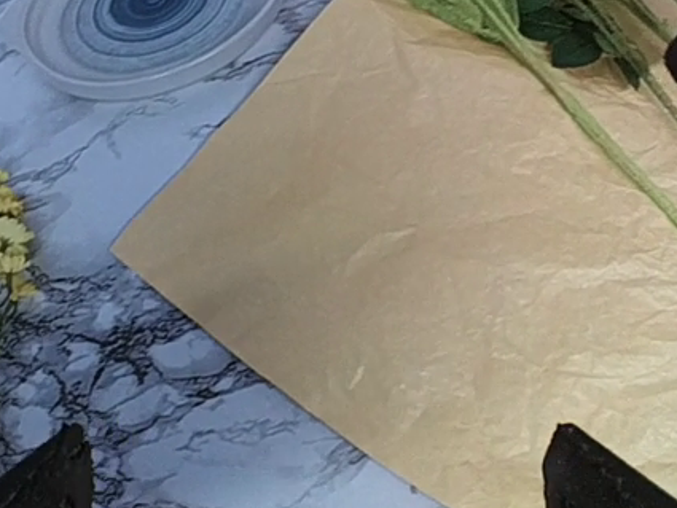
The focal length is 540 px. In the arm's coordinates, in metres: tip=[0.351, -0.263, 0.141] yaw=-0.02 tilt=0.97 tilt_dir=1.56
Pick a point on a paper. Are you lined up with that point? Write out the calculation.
Paper: at (402, 234)
Spot straight below the gripper: (328, 470)
Offset right in the picture ≈ 0.039 m
Offset up in the picture ≈ 0.109 m
Picture right, in the arm's axes = (cos(yaw), sin(yaw)) = (cos(-0.02), sin(-0.02)) = (1.000, -0.020)
Picture up, in the arm's axes = (-sin(yaw), cos(yaw)) = (0.020, 1.000)
Move = offset right × picture right + offset up × picture up = 0.039 × (1.000, -0.020) + 0.109 × (0.020, 1.000) = (0.041, 0.108) m
Goal = tip + move = (0.351, -0.263) + (0.041, 0.108) = (0.392, -0.155) m
Length of the move = √(0.041² + 0.108²) = 0.116 m
Lined up (within 0.02 m)? 0.116 ≥ 0.02, so no
